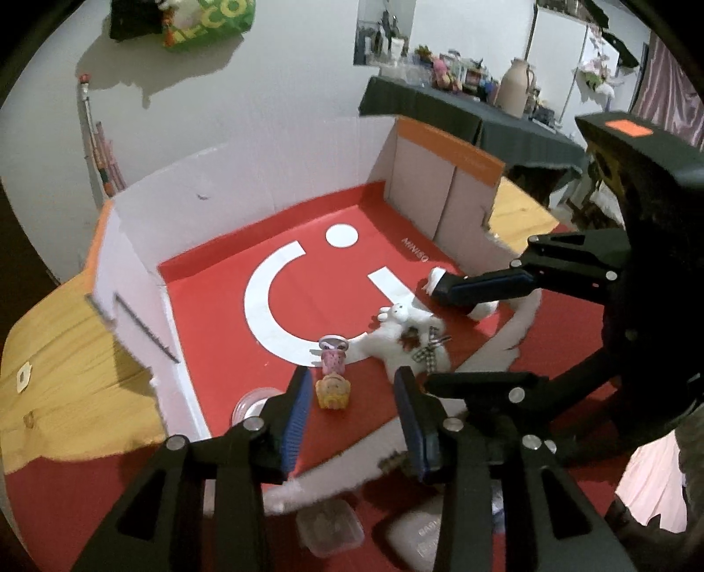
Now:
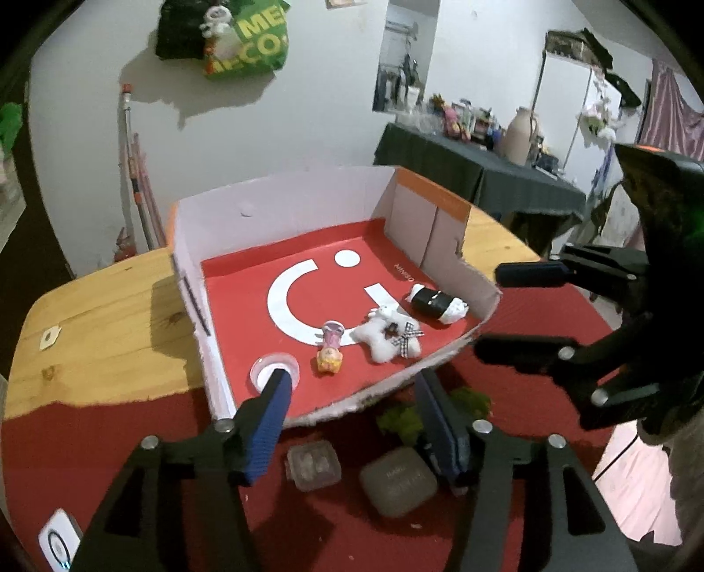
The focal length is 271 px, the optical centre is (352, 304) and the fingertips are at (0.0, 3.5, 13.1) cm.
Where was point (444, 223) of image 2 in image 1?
[465, 187]
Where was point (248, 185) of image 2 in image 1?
[204, 157]
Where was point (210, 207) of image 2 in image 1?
[157, 195]
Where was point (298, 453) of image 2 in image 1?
[309, 515]
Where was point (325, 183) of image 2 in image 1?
[305, 141]
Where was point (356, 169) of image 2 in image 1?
[345, 121]
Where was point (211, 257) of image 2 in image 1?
[171, 256]
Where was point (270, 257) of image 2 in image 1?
[245, 245]
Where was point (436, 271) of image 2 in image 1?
[455, 247]
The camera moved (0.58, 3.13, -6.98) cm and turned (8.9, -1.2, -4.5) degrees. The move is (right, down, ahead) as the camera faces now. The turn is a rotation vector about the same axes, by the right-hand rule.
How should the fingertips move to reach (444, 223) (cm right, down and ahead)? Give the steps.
Same point in image 1: (465, 187)
Lens distortion: too large to triangulate
Estimated depth ≈ 28.7 cm
Right of the camera ≈ 10.5 cm
Down from the camera ≈ -9.3 cm
From the fingertips = (right, down, depth) - fingertips = (10.5, -9.3, 28.7) - (0.0, 3.5, 13.1) = (10.5, -12.8, 15.6) cm
Between the fingers? no
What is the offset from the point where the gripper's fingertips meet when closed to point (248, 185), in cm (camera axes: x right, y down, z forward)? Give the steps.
Same point in image 1: (204, 157)
Lens distortion: too large to triangulate
Estimated depth ≈ 24.9 cm
Right of the camera ≈ -10.9 cm
Down from the camera ≈ -12.5 cm
From the fingertips = (right, down, depth) - fingertips = (-10.9, -12.5, 24.9) - (0.0, 3.5, 13.1) = (-10.9, -16.0, 11.8) cm
Between the fingers? no
